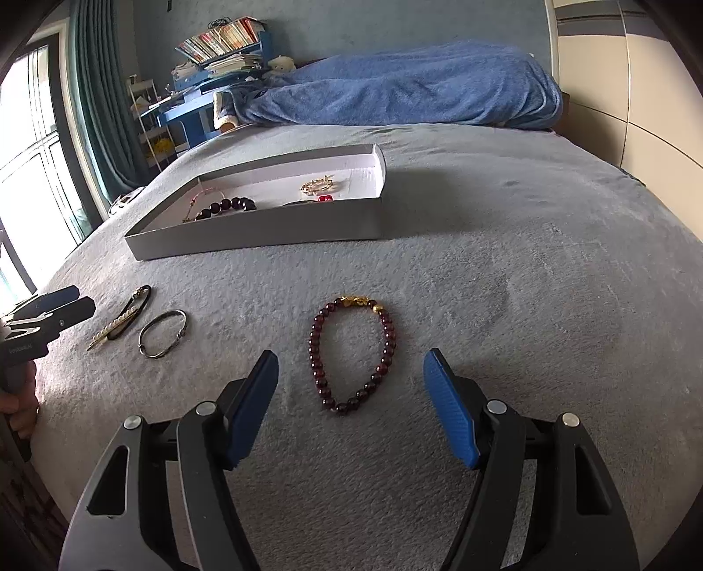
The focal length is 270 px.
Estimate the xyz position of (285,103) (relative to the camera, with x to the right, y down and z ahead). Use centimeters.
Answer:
(-24.9, -73.6, 87.5)

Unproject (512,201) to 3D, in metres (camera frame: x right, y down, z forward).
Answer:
(0.187, -0.099, 0.257)

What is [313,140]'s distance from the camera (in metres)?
0.589

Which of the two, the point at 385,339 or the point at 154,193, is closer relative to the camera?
the point at 385,339

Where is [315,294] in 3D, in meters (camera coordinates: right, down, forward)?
(-0.022, 0.004, 0.179)

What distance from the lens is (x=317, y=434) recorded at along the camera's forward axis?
107 millimetres

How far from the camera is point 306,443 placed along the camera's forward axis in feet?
0.341

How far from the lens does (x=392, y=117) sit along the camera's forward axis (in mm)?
806

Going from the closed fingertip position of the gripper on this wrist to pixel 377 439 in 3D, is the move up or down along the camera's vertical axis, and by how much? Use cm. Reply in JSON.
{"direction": "down", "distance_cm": 2.8}

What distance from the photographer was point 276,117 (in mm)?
899

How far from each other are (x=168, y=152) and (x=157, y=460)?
8.103ft

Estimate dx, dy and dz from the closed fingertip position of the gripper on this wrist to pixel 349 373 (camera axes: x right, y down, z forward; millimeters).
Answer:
(-1, 6, 2)

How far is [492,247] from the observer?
196 millimetres

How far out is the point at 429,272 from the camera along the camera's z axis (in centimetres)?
18.2

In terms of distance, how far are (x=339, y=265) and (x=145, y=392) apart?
16.5cm

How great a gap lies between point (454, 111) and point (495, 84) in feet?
0.651

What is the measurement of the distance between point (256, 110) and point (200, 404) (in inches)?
45.83

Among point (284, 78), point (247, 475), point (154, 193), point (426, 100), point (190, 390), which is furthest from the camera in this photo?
point (284, 78)

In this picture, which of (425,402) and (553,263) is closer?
(425,402)

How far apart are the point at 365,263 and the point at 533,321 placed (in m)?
0.123

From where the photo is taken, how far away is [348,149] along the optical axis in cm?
34.0

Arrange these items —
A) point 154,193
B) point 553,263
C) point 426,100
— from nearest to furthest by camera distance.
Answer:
point 553,263 < point 154,193 < point 426,100

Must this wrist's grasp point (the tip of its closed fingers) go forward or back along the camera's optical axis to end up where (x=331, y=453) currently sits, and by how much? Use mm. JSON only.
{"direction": "back", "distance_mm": 30}

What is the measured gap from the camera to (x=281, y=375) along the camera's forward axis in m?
0.133

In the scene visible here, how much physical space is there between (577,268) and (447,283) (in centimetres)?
12.4

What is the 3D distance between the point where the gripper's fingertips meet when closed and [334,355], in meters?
0.014

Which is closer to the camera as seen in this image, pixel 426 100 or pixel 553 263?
pixel 553 263
